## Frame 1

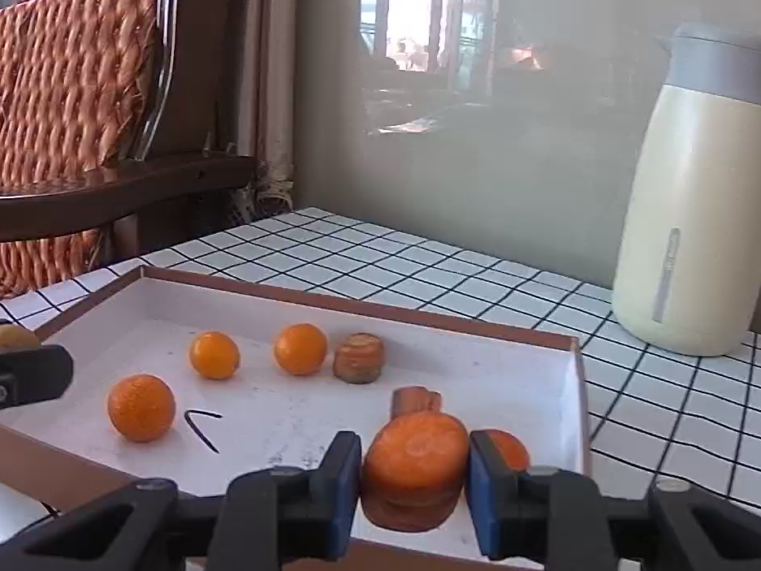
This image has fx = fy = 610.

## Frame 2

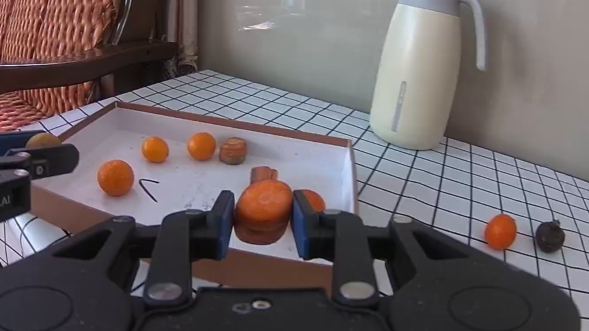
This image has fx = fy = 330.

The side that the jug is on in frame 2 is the right.
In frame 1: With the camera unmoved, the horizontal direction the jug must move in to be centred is left.
